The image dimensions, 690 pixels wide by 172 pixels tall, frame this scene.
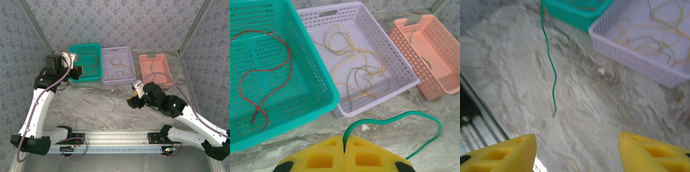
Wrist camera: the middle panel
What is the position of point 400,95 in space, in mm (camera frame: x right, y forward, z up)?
(173, 513, -28)

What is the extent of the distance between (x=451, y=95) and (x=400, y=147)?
0.966 feet

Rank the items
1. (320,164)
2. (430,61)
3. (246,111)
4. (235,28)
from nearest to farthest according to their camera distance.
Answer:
(320,164) → (246,111) → (235,28) → (430,61)

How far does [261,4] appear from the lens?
1.368 feet

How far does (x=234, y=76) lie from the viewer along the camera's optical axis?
40.2cm

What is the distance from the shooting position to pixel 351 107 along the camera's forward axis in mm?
447

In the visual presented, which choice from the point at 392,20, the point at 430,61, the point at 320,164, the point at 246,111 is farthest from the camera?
the point at 392,20

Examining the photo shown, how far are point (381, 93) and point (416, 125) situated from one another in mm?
138

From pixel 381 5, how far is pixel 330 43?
32.3 cm

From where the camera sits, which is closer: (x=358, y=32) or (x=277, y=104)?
(x=277, y=104)

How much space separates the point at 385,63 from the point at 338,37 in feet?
0.594

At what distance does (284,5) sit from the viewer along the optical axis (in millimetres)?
434

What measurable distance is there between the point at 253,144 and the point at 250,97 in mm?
166

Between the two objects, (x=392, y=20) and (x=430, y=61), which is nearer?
(x=430, y=61)

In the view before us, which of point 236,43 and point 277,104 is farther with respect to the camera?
point 236,43

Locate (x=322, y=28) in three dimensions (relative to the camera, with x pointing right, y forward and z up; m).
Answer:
(-0.077, 0.550, 0.198)

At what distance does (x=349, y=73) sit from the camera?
0.495 metres

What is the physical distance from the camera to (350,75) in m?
0.494

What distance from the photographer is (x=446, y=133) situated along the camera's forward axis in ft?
1.609

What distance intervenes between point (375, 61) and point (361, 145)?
48.9 cm

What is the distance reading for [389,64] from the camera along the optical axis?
20.92 inches

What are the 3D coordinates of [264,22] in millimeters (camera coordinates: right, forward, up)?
(-230, 455, 183)

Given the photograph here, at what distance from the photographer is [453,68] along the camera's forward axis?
2.017 feet
